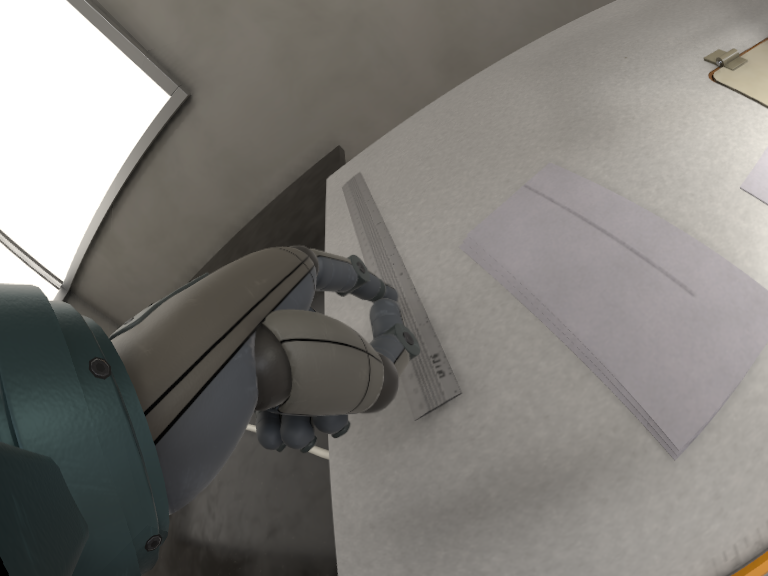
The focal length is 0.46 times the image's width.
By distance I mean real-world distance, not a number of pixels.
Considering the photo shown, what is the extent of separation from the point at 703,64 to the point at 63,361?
1.265ft

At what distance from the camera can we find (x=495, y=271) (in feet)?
0.64

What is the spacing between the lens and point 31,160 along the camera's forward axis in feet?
1.80

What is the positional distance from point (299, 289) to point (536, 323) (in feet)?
0.38

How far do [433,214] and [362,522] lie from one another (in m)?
0.21

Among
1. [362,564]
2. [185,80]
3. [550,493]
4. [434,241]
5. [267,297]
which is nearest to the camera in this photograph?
[267,297]

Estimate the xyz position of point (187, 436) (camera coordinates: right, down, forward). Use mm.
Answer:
(-35, 26, 52)

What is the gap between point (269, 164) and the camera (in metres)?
0.73

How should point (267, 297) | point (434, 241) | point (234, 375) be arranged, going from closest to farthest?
point (234, 375) < point (267, 297) < point (434, 241)

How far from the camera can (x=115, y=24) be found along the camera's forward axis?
0.42m

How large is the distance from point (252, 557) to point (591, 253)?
0.34 m

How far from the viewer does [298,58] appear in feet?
1.90

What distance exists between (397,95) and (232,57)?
0.35 m

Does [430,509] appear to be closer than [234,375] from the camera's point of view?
No

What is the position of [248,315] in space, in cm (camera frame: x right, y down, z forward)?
(-3.2, 0.7, 7.9)

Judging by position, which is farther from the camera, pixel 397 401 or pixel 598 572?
pixel 397 401

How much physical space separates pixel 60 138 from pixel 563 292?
1.03m

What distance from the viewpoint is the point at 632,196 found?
16.0 cm

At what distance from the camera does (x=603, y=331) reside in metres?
0.13

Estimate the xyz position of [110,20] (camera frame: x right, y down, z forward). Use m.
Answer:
(-0.564, -0.552, 0.412)

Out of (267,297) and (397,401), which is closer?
(267,297)

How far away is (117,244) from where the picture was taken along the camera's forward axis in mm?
787

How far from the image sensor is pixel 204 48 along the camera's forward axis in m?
0.52
